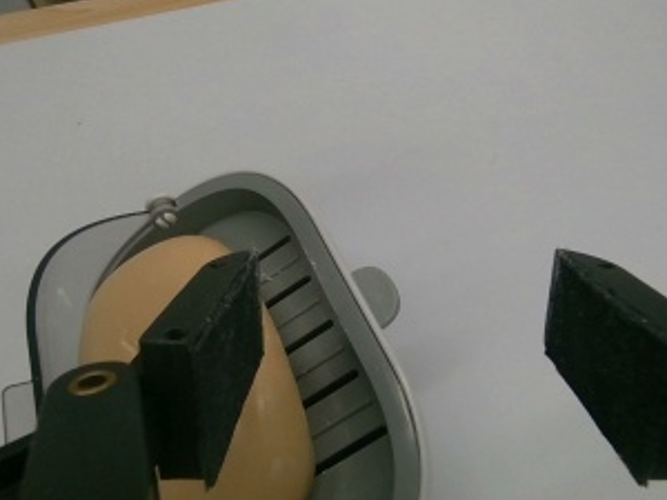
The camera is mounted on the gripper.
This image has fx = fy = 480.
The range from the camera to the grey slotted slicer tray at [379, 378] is 5 inches.
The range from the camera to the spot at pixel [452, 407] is 7 inches.
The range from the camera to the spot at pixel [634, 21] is 12 inches.
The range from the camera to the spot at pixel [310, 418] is 5 inches.
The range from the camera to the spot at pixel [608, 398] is 3 inches.
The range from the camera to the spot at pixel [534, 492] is 6 inches.
